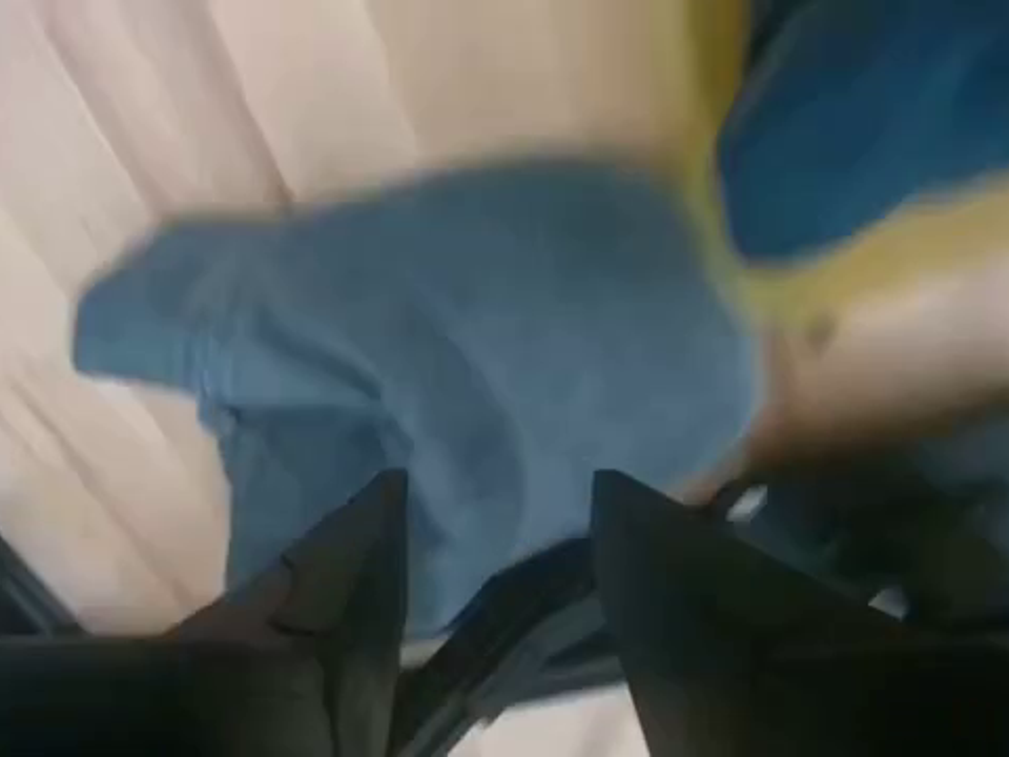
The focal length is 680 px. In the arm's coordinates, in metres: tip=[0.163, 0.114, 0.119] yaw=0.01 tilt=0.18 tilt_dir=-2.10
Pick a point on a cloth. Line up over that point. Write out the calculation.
Cloth: pixel (469, 329)
Where the gripper would land: (510, 254)
Error right in the picture ≈ -0.011 m
Error up in the picture ≈ -0.021 m
Picture right, in the arm's axes = (cos(yaw), sin(yaw)) = (cos(0.01), sin(0.01)) = (1.000, 0.010)
Picture up, in the arm's axes = (-sin(yaw), cos(yaw)) = (-0.010, 1.000)
Move = error right * picture right + error up * picture up = -0.011 * (1.000, 0.010) + (-0.021) * (-0.010, 1.000) = (-0.011, -0.021) m
New position = tip + move = (0.163, 0.114) + (-0.011, -0.021) = (0.152, 0.093) m
Distance to move = sqrt((-0.011)^2 + (-0.021)^2) = 0.024 m
Lined up before moving (within 0.02 m)? 0.024 >= 0.02, so no
